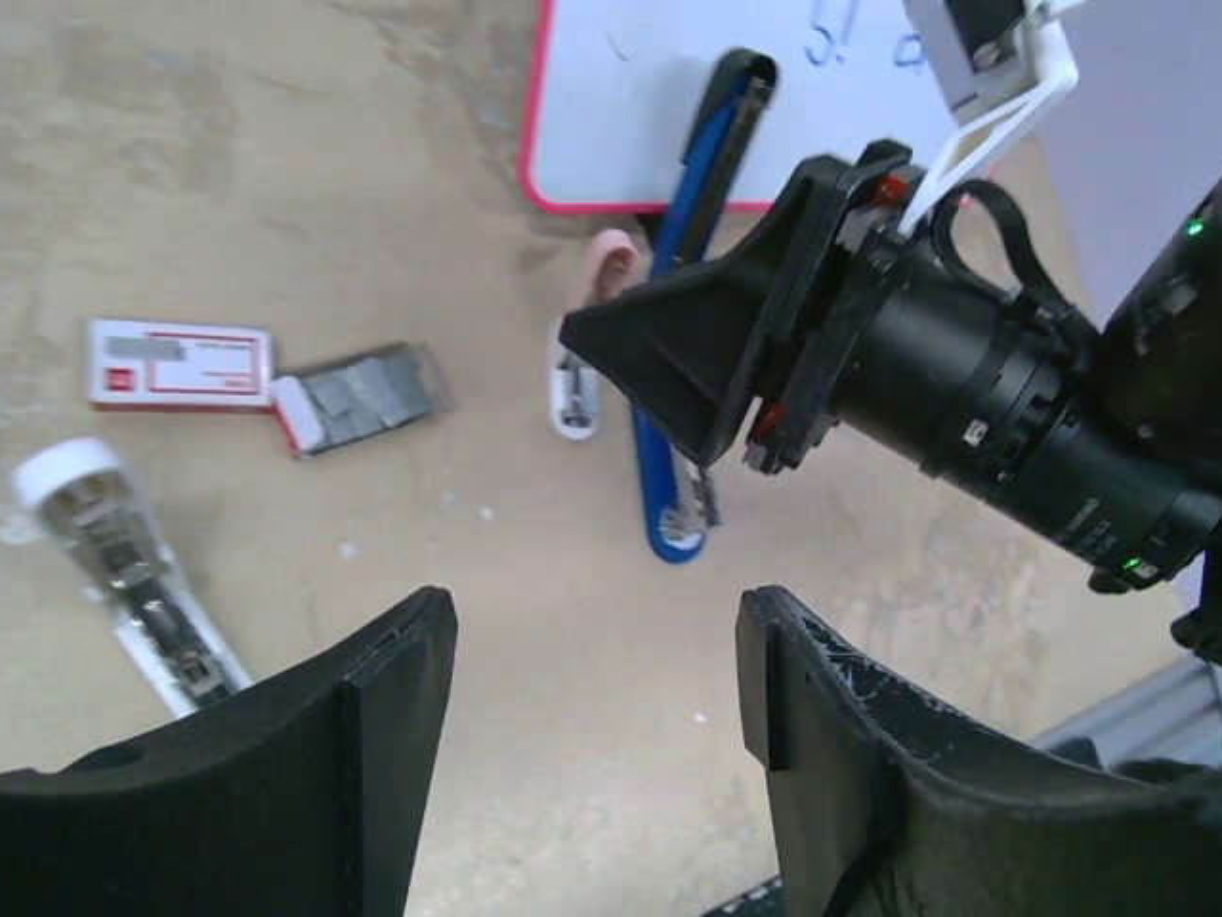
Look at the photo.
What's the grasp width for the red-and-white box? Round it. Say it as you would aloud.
Four centimetres.

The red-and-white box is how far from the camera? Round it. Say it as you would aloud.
Thirty-five centimetres.

